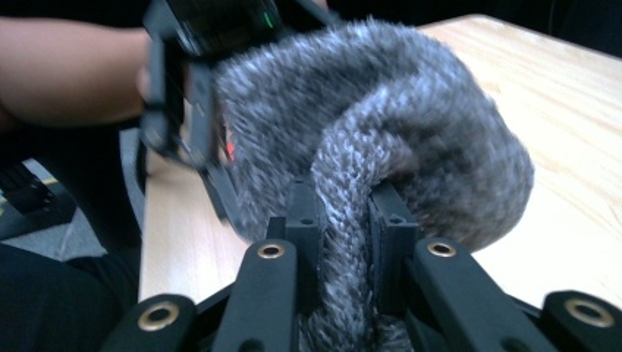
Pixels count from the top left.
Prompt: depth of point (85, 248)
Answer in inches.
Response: about 48 inches

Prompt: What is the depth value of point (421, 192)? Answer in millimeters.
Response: about 95 millimeters

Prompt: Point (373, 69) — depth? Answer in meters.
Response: about 0.08 meters

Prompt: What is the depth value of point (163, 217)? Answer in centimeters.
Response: about 29 centimeters

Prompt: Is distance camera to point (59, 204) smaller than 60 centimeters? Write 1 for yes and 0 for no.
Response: 0

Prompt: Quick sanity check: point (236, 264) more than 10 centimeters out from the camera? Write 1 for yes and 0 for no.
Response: 1

